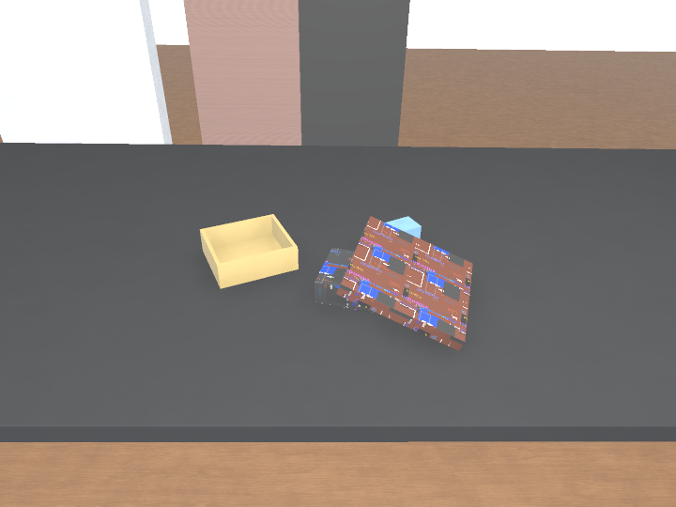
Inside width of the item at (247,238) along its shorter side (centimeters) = 9.7
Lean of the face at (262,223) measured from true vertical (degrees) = 1
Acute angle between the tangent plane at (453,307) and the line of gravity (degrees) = 71
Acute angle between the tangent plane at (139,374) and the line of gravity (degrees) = 90
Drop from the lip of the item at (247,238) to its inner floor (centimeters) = 3.5
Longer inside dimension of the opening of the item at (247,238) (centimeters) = 11.0
